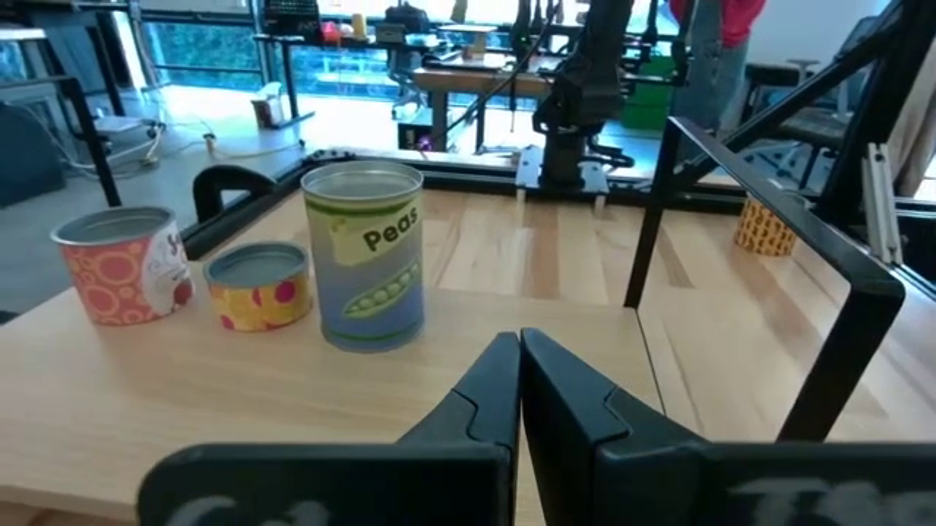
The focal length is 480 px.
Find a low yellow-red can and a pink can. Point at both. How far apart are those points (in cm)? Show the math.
Low yellow-red can: pixel (259, 285), depth ~ 29.0 cm
Pink can: pixel (125, 263), depth ~ 28.1 cm
Difference in the image plane ~ 7.9 cm
Depth difference = 29.0 - 28.1 = 0.9 cm
Total distance = sqrt(difference in the image plane**2 + depth difference**2) = sqrt(7.9**2 + 0.9**2) = 8.0 cm
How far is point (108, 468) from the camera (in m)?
0.208
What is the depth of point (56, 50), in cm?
315.4
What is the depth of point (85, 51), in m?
3.323
